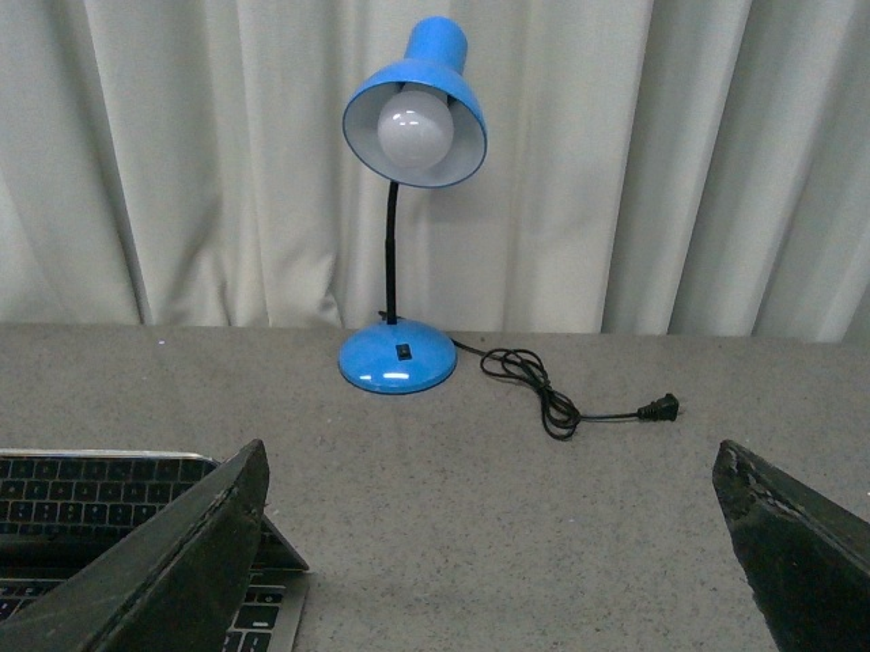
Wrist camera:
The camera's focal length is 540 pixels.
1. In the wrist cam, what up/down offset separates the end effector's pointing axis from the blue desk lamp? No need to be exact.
1 mm up.
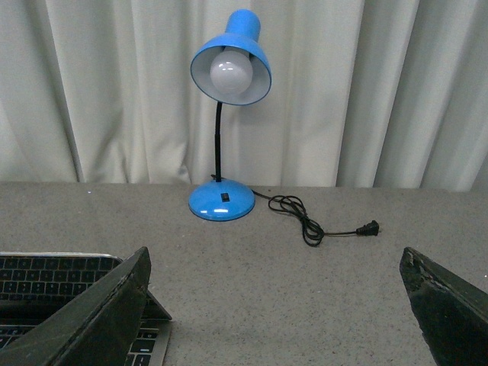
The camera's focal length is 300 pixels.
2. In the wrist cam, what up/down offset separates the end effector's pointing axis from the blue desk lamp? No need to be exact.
4 mm up.
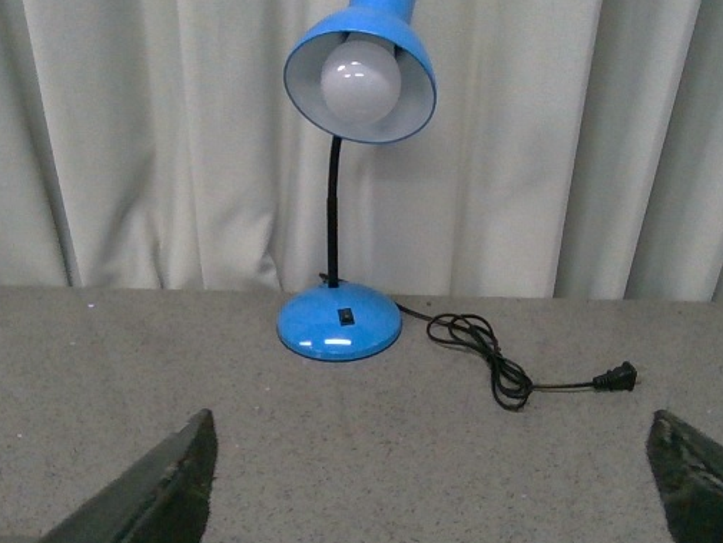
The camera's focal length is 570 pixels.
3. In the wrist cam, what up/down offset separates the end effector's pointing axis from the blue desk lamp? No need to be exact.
5 mm up.
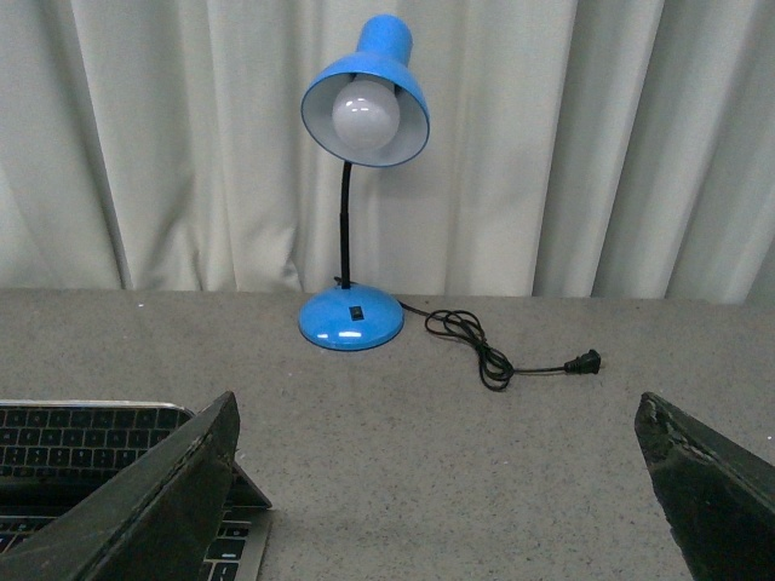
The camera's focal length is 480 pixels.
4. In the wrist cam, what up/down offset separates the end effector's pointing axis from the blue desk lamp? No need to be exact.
4 mm up.
